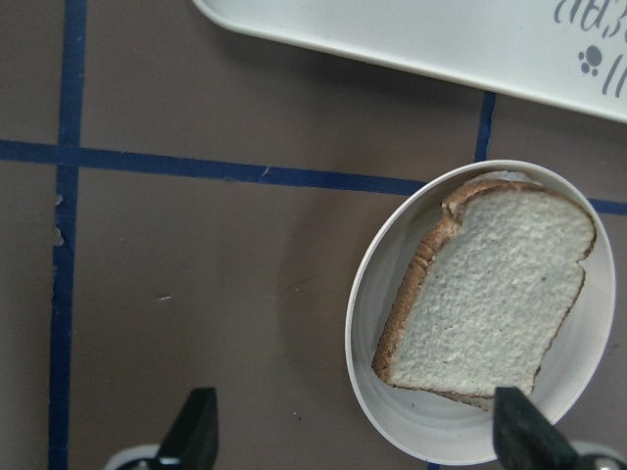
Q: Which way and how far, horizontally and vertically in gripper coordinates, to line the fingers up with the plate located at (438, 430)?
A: Right: 0.068 m, down: 0.088 m.
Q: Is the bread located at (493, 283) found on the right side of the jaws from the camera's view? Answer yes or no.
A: Yes.
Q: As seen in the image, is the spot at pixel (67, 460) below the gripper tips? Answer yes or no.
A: Yes.
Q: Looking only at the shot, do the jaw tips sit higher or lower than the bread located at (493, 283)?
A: Lower.
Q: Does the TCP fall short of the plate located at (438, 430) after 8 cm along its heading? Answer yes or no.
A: Yes.
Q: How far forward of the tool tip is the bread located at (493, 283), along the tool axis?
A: Approximately 0.107 m.
